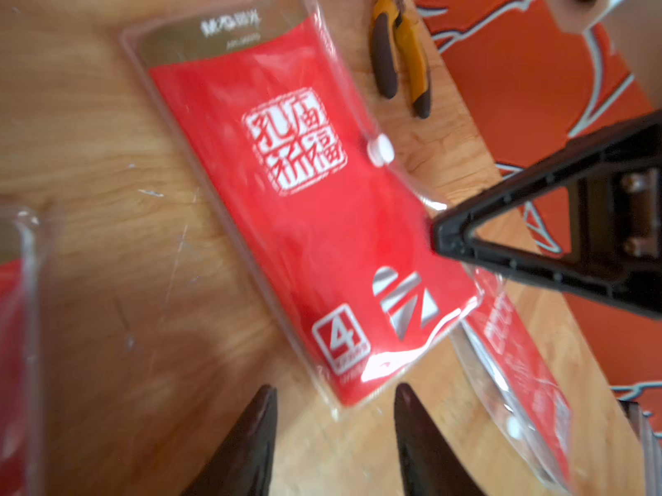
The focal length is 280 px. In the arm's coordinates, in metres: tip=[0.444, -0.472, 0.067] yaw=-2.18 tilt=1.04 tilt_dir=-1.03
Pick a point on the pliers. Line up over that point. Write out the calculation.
Pliers: at (391, 23)
Going straight down, the gripper lands at: (287, 393)
Error right in the picture ≈ 0.068 m
Error up in the picture ≈ 0.279 m
Picture right, in the arm's axes = (cos(yaw), sin(yaw)) = (cos(-2.18), sin(-2.18)) = (-0.572, -0.820)
Picture up, in the arm's axes = (-sin(yaw), cos(yaw)) = (0.820, -0.572)
Move = error right × picture right + error up × picture up = 0.068 × (-0.572, -0.820) + 0.279 × (0.820, -0.572) = (0.190, -0.215) m
New position = tip + move = (0.444, -0.472) + (0.190, -0.215) = (0.634, -0.687) m
Length of the move = √(0.190² + (-0.215)²) = 0.287 m
Lined up already (within 0.02 m)? 0.287 ≥ 0.02, so no
